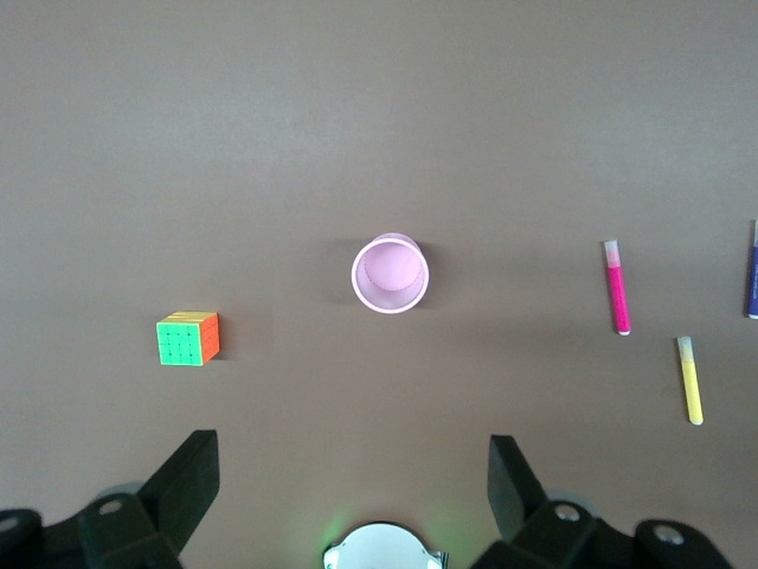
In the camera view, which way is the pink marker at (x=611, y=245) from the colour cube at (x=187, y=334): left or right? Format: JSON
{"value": "right"}
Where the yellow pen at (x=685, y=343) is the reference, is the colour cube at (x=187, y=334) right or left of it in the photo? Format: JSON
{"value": "left"}
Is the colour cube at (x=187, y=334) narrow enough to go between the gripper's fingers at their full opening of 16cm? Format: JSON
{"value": true}
